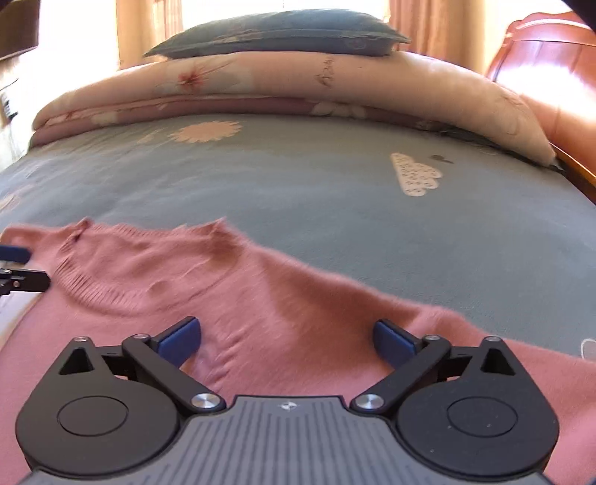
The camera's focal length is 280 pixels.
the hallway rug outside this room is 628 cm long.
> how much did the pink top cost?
i can't tell its price from the photo.
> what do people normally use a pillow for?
it's for resting your head on when you sleep or lie down.
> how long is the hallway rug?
the hallway rug is 628 cm long.
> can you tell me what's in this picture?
a gripper is held over a bed with a pink knitted top spread out on it, and there's a folded quilt with a pillow on top further back.
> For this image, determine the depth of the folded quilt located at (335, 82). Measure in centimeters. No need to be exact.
49
